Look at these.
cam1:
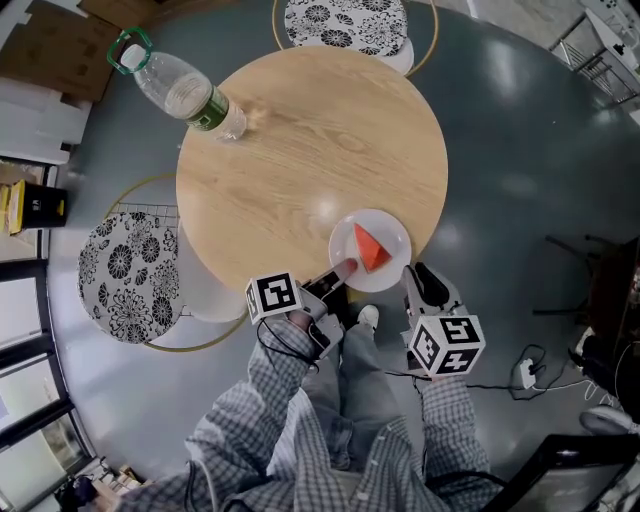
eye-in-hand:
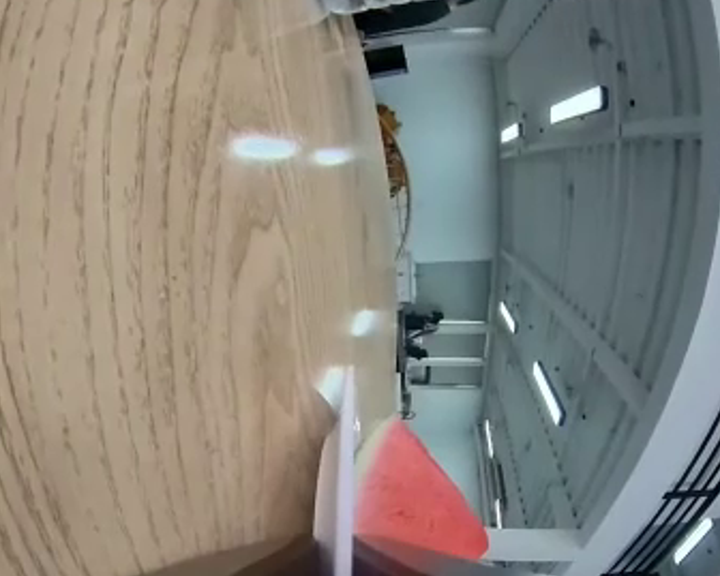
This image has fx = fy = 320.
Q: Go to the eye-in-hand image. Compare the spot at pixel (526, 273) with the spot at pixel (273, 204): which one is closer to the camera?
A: spot at pixel (273, 204)
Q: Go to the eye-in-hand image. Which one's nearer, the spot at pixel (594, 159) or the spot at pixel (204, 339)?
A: spot at pixel (204, 339)
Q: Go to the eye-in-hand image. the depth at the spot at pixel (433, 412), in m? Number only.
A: 4.48
